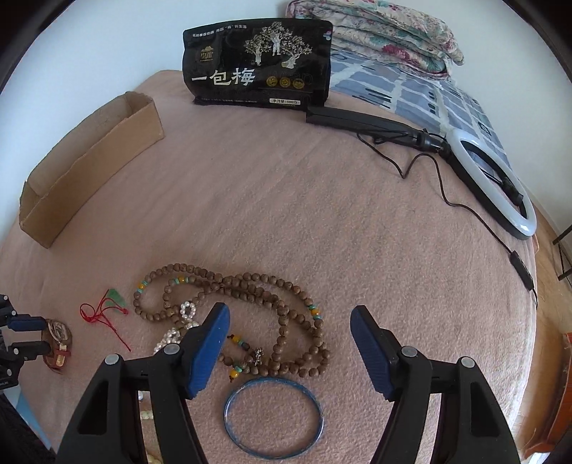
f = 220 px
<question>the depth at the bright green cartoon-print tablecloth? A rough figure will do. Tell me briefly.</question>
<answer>I don't see the bright green cartoon-print tablecloth anywhere in the frame.</answer>
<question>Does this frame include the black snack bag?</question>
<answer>Yes.</answer>
